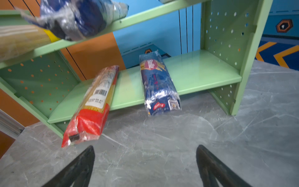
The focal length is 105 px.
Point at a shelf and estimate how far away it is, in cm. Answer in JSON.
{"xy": [202, 71], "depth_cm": 27.0}
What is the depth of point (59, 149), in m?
0.363
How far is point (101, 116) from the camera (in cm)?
21.0
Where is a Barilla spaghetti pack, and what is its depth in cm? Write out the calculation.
Position in the image: (157, 84)
Edges: (142, 85), (171, 79)
Apparent size = √((171 - 142)² + (85 - 79)²) = 30 px
Real size ≈ 5.8 cm
Distance from the camera = focal length · real size / apparent size = 105 · 5.8 / 30 = 20.3 cm
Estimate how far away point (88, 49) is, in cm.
46.6
